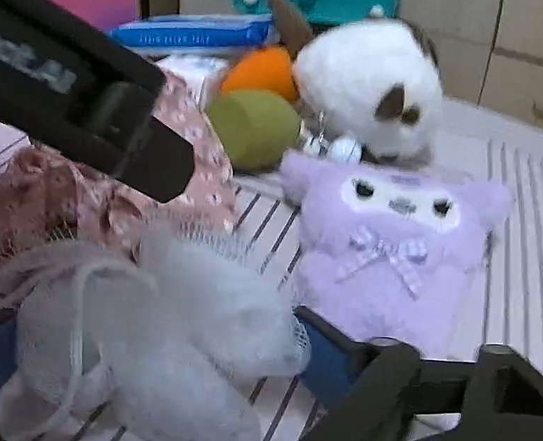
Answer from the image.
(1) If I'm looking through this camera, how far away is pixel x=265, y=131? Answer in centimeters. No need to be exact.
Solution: Looks like 24 cm.
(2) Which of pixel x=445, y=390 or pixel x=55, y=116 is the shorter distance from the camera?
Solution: Pixel x=55, y=116 is nearer.
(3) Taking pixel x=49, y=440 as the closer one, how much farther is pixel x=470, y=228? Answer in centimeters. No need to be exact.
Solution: Something like 6 cm.
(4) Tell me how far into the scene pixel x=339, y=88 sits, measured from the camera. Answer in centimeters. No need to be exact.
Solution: It's about 25 cm away.
